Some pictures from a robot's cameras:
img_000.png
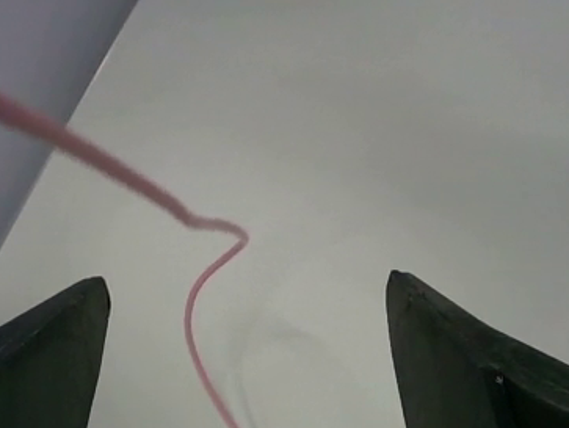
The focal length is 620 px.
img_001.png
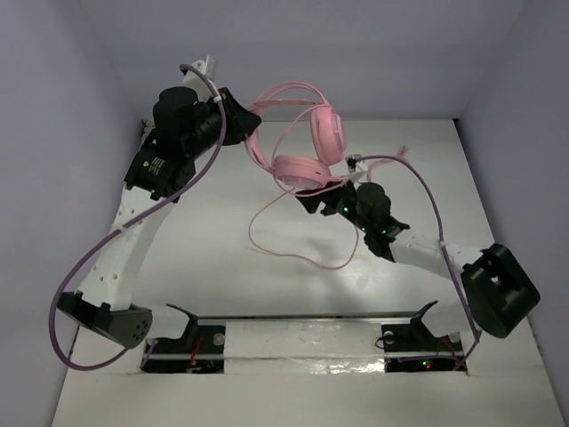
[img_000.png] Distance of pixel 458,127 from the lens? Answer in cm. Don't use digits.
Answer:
Thirty-five centimetres
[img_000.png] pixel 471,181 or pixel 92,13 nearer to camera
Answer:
Pixel 471,181
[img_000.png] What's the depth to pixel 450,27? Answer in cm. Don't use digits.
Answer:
Thirty-nine centimetres
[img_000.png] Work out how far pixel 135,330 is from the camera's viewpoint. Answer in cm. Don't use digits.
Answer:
Forty-five centimetres
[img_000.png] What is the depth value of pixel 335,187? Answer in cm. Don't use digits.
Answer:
Thirty-nine centimetres
